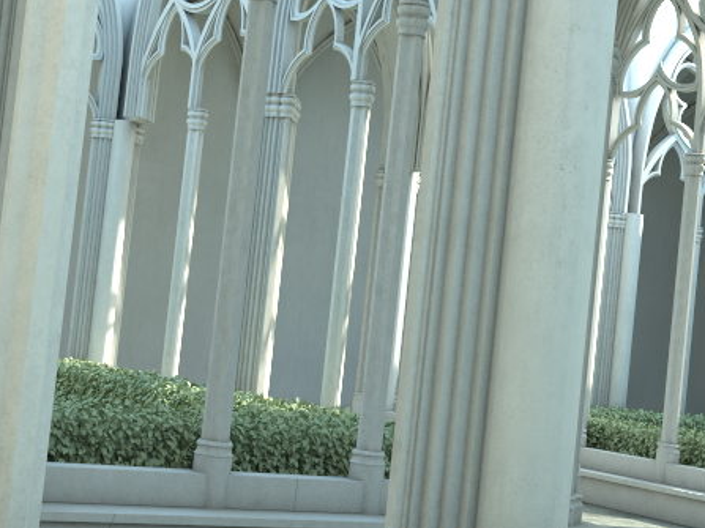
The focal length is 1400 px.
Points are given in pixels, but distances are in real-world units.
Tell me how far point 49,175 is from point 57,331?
438mm

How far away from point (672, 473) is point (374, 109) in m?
11.4

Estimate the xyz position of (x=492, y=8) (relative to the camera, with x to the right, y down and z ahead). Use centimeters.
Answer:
(45, -82, 458)

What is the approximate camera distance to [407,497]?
4.50 meters

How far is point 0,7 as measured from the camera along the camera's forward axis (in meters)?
8.39

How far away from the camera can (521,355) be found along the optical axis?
4441 millimetres

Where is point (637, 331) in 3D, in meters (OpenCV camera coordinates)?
(5.80, 1.39, 29.59)

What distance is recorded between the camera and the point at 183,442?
972cm

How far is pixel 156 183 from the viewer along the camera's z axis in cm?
2315

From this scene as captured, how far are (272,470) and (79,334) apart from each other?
829 centimetres

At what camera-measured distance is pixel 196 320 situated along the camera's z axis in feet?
77.5

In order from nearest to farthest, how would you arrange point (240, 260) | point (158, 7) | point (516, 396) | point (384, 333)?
point (516, 396)
point (240, 260)
point (384, 333)
point (158, 7)

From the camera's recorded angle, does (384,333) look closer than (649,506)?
Yes

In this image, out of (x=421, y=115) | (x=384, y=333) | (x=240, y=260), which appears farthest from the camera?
(x=421, y=115)

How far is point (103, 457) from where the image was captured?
948 cm

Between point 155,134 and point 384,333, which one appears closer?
point 384,333

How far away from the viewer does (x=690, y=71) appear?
2601cm

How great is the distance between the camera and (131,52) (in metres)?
17.6

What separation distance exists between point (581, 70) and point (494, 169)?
0.41 meters

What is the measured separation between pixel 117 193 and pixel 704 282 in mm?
16578

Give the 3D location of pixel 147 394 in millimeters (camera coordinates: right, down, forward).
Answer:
(-2087, 1336, 14143)

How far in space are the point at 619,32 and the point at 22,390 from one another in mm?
14689
